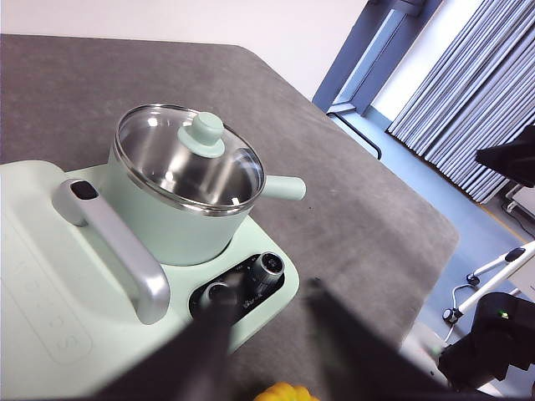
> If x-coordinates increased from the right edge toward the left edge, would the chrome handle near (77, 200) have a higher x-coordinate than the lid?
yes
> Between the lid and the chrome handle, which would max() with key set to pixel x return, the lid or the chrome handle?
the lid
